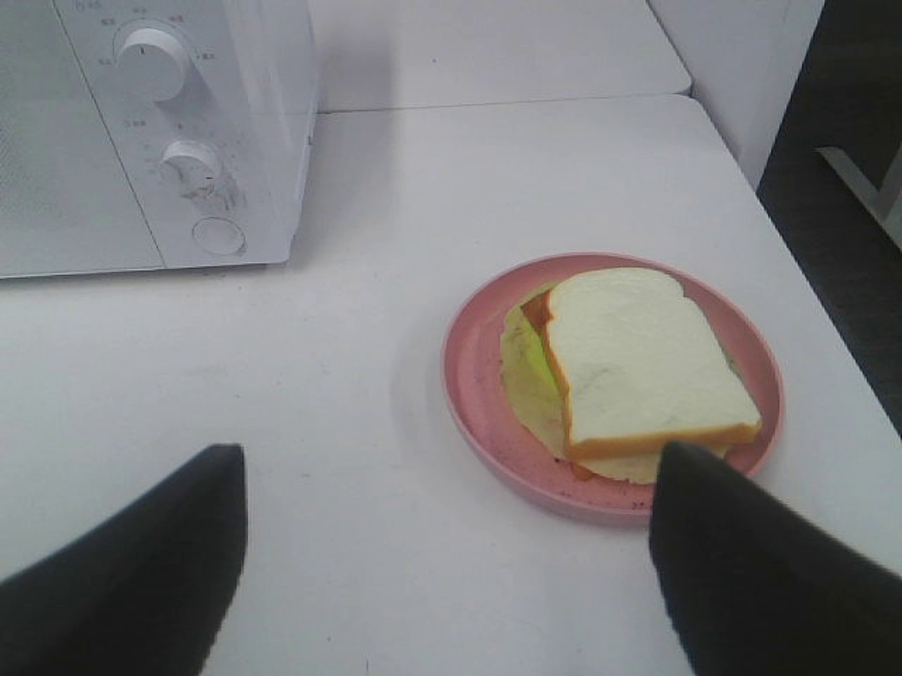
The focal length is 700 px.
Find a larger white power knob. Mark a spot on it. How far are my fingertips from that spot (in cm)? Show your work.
Where the fingertips would meet: at (452, 494), depth ≈ 12.0 cm
Larger white power knob: at (151, 57), depth ≈ 39.9 cm
Ahead = object depth − fingertip depth = 39.9 − 12.0 = 27.9 cm
Right of the fingertips ≈ -16.8 cm
Down from the fingertips ≈ -17.4 cm
Distance = √(ahead² + right² + down²) = √(27.9² + (-16.8)² + (-17.4)²) = 36.9 cm
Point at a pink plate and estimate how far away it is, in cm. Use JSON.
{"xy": [486, 421], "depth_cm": 44.5}
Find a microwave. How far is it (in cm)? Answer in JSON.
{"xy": [158, 119], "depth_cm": 44.4}
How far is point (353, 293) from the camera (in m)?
0.54
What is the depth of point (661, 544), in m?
0.12
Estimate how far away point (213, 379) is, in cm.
48.3
